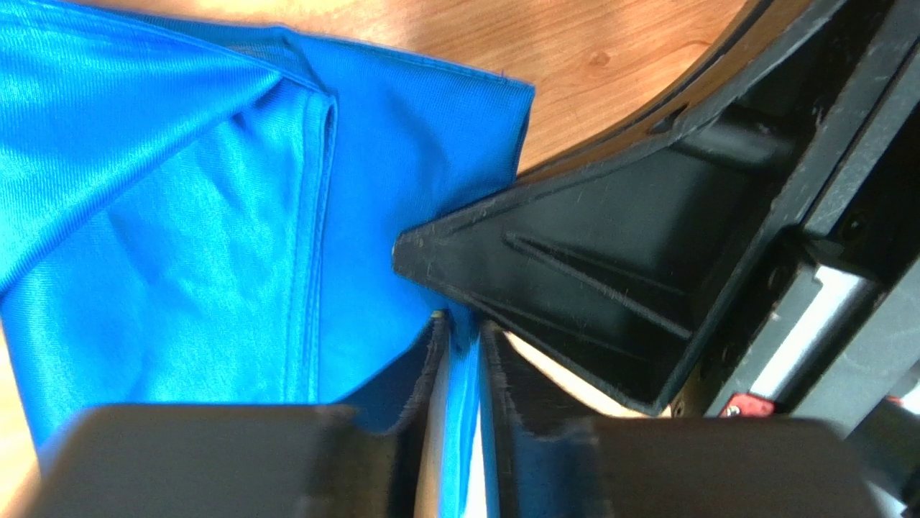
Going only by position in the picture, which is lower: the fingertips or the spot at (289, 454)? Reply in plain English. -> In the picture, the spot at (289, 454) appears lower than the fingertips.
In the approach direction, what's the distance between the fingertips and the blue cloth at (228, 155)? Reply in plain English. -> Only counting the approach direction, the blue cloth at (228, 155) is forward of the fingertip plane by 1.3 inches.
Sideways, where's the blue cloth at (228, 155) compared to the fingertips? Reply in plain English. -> Taken left-right from the claw, the blue cloth at (228, 155) is located 2.8 inches to the left.
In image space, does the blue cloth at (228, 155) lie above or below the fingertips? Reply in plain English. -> In the shot, the blue cloth at (228, 155) is above the fingertips.
